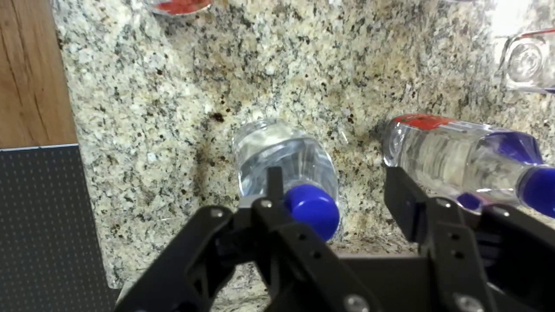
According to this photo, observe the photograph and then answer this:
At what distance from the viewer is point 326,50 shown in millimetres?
321

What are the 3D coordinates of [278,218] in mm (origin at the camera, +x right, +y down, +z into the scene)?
(0, 22, 112)

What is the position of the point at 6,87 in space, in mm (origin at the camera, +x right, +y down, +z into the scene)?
(-870, -221, 1015)

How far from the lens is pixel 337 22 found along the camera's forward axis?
12.44 inches

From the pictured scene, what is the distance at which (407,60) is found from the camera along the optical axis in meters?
0.338

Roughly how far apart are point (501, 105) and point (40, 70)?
4.036ft

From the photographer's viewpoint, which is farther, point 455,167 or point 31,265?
point 31,265

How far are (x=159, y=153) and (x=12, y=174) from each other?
3.596 feet

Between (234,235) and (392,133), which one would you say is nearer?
(234,235)

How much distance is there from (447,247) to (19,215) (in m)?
1.409

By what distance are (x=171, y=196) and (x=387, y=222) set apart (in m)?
0.251

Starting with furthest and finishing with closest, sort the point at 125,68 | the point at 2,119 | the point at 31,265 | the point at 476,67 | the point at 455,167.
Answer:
the point at 31,265
the point at 2,119
the point at 476,67
the point at 125,68
the point at 455,167

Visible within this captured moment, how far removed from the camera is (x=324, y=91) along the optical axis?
1.082 ft

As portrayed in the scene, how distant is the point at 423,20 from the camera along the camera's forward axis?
0.331 meters

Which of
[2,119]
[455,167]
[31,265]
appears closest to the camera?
[455,167]

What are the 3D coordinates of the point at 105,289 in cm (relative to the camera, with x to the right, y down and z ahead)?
(-67.3, 51.3, 123.2)

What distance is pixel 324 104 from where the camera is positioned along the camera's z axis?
334 millimetres

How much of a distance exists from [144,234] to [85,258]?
1078mm

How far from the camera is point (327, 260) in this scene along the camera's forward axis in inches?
3.32

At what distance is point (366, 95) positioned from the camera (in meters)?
0.340

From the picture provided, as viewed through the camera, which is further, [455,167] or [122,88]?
[122,88]

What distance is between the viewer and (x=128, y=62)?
0.291m

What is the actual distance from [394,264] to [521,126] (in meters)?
0.396
